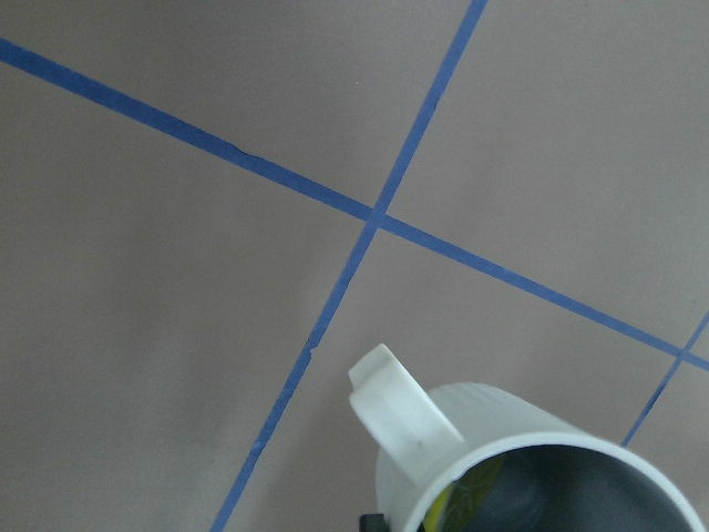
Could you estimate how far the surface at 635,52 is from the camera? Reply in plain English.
Its depth is about 36.8 centimetres.
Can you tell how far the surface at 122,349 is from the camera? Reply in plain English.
Looks like 30.7 centimetres.
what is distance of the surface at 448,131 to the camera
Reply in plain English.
That's 33.6 centimetres.
